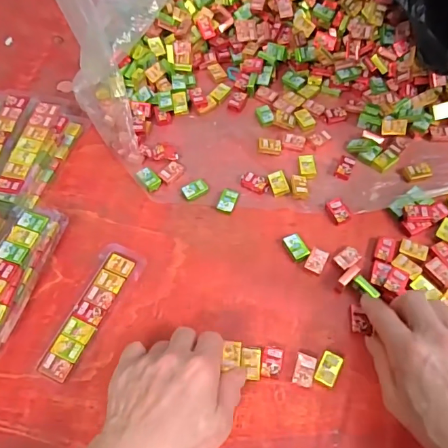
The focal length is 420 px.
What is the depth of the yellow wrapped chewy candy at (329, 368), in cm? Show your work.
Endpoints: (336, 353), (322, 385)
Physical span ≈ 2.9 cm
Span in pixels = √((336 - 322)² + (385 - 353)²) = 35 px
Distance from the camera = focal length × physical span / span in pixels = 420 × 2.9 / 35 = 34.8 cm
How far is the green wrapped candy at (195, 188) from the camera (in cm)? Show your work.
Endpoints: (183, 196), (206, 183)
Physical span ≈ 2.8 cm
Span in pixels = √((206 - 183)² + (196 - 183)²) = 26 px
Distance from the camera = focal length × physical span / span in pixels = 420 × 2.8 / 26 = 45.2 cm
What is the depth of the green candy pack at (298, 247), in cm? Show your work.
Endpoints: (288, 235), (304, 259)
Physical span ≈ 2.9 cm
Span in pixels = √((304 - 288)² + (259 - 235)²) = 29 px
Distance from the camera = focal length × physical span / span in pixels = 420 × 2.9 / 29 = 42.0 cm
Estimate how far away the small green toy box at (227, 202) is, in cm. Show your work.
Endpoints: (231, 189), (223, 212)
Physical span ≈ 2.6 cm
Span in pixels = √((231 - 223)² + (212 - 189)²) = 24 px
Distance from the camera = focal length × physical span / span in pixels = 420 × 2.6 / 24 = 45.5 cm
